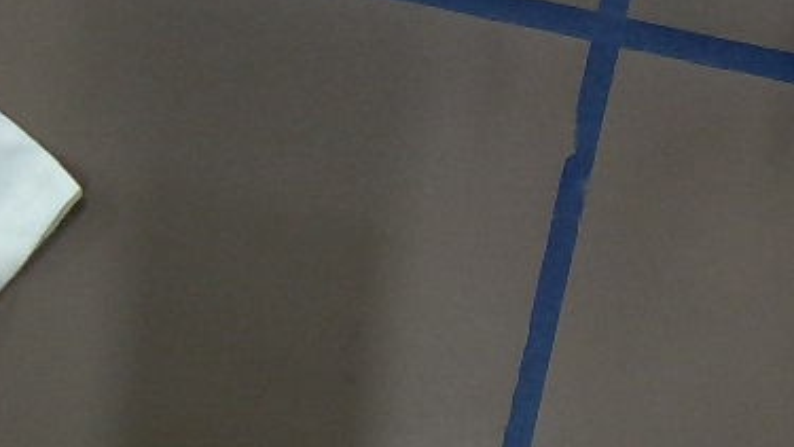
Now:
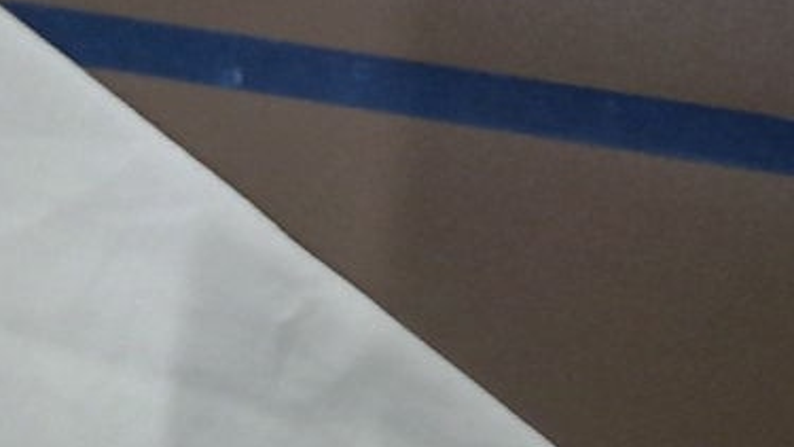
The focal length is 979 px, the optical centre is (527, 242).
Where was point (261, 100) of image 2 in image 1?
out of view
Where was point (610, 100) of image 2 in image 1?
out of view
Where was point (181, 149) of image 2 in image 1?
out of view
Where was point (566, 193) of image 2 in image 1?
out of view
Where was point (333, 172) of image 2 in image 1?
out of view
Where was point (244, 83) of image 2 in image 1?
out of view
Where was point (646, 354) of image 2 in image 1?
out of view
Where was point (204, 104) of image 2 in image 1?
out of view
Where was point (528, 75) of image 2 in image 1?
out of view
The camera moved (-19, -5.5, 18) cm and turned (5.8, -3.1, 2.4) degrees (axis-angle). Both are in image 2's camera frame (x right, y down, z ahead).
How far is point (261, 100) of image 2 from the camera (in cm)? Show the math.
In image 1: out of view, so can't triangulate
Depth by eye ≈ 17.7 cm
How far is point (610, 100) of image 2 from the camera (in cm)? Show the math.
In image 1: out of view, so can't triangulate
Depth by eye ≈ 17.3 cm
